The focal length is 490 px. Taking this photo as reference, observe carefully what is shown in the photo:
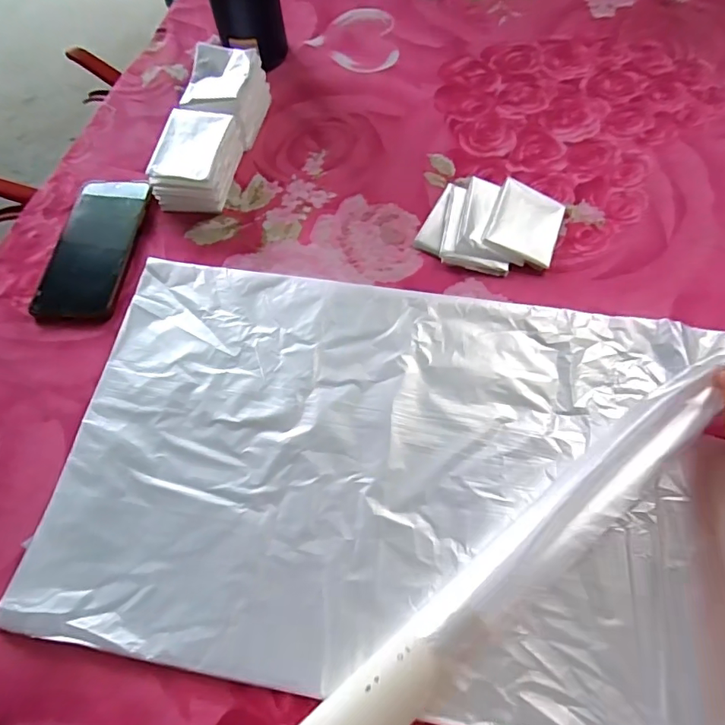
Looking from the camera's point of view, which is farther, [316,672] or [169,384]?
[169,384]

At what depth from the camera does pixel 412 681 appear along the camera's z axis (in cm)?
27.5

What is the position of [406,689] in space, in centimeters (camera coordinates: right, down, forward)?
(2.5, 18.4, 27.4)

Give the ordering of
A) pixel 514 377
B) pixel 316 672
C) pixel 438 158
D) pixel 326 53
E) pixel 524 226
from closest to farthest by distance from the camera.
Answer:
pixel 316 672 < pixel 514 377 < pixel 524 226 < pixel 438 158 < pixel 326 53

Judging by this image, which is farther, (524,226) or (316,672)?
(524,226)

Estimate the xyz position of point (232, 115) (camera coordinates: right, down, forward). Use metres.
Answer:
(-0.125, -0.239, 0.471)

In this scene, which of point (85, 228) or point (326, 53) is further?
point (326, 53)

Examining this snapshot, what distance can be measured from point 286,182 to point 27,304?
27.2 centimetres

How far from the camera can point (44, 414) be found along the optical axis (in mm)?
397

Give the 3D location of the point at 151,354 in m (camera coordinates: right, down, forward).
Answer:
(-0.178, -0.007, 0.412)

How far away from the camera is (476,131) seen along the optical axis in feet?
1.70

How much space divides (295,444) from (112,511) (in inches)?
5.51

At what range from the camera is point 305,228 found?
0.47m

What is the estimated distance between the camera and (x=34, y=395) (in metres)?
0.41

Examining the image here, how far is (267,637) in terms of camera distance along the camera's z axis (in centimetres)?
31.6

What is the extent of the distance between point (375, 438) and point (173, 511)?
0.519 ft

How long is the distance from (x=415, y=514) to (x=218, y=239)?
1.027 ft

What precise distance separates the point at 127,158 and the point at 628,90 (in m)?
0.55

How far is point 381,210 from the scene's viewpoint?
476 mm

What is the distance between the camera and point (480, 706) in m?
0.30

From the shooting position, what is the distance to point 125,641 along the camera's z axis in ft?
1.05

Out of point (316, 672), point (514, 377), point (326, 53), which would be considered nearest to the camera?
point (316, 672)

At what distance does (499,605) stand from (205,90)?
1.716ft
